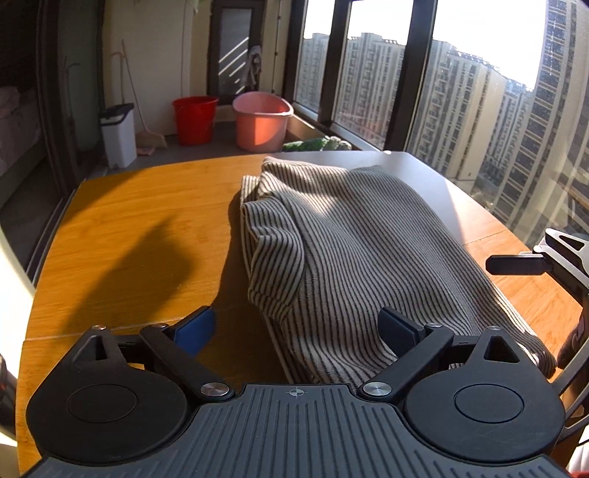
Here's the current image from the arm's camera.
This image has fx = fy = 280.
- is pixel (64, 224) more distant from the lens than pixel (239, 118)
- no
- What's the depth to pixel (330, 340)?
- about 130 millimetres
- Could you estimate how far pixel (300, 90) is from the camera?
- about 2047 millimetres
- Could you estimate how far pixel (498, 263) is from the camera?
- about 166 millimetres
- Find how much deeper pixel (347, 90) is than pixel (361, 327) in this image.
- about 1357 millimetres
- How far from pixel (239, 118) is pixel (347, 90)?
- about 742 millimetres
